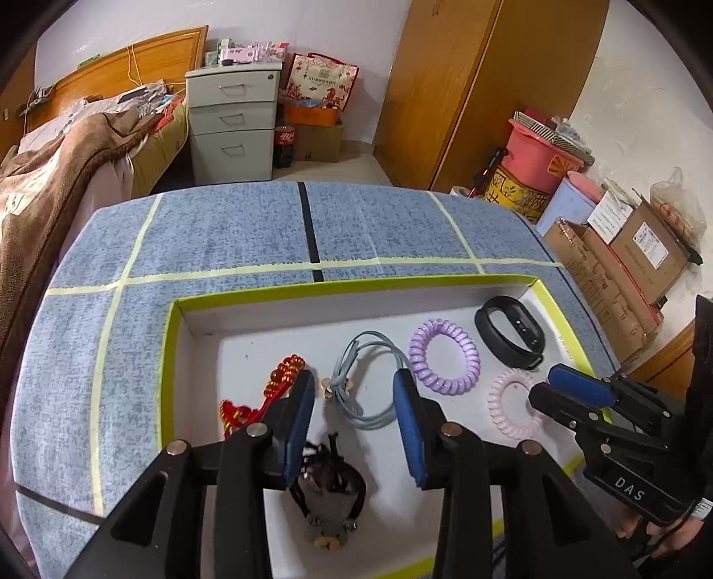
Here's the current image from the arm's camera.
<question>In the actual world, the wooden wardrobe seen at (481, 89) is how far from the spot at pixel (450, 233)?</question>
<answer>83.3cm</answer>
<question>Tell me how far into the scene the wooden wardrobe seen at (481, 89) sits, measured from the camera.</question>
<answer>63.2cm</answer>
<question>The spot at pixel (358, 238) closer than 15cm to the lens? Yes or no?</question>
<answer>No</answer>
<question>Looking at this photo, what's the depth of the spot at pixel (345, 217)?</question>
<answer>24.1cm</answer>
<question>From the spot at pixel (284, 103), how far is the spot at pixel (431, 108)?</question>
<answer>72.3cm</answer>
<question>Which is closer: the spot at pixel (450, 233), the spot at pixel (481, 170)?</question>
<answer>The spot at pixel (450, 233)</answer>
